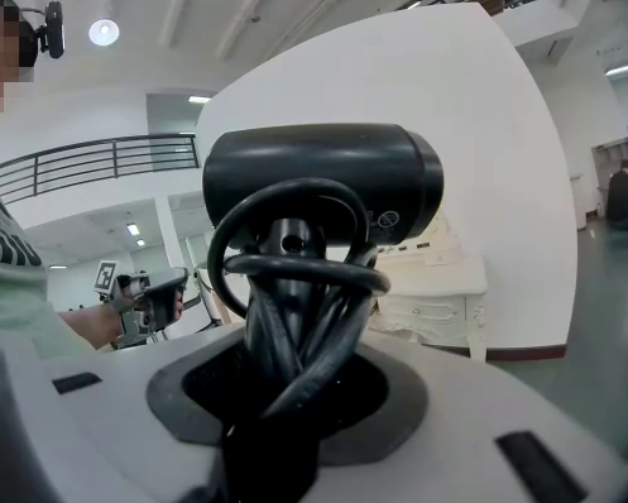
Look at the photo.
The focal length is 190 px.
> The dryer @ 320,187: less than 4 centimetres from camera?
no
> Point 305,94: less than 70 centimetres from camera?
no
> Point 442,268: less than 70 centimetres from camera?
no
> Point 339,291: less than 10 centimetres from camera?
yes
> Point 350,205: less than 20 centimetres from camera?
yes
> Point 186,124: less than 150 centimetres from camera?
no
